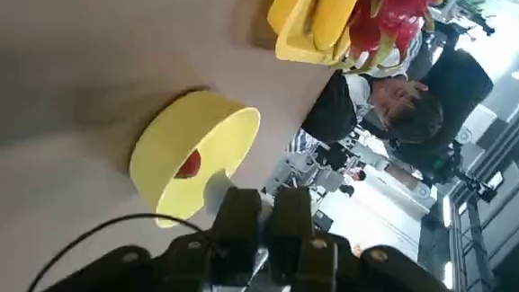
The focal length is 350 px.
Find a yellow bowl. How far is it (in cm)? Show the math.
Pixel: (207, 122)
Edges: (144, 199), (234, 102)
Span in the image = sqrt((234 - 144)**2 + (199 - 102)**2) = 132 px
Physical span ~ 9.6 cm
Distance = focal length * physical span / span in the image = 350 * 9.6 / 132 = 25.5 cm
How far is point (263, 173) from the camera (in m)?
0.699
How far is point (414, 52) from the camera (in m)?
1.197
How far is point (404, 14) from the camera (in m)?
0.396
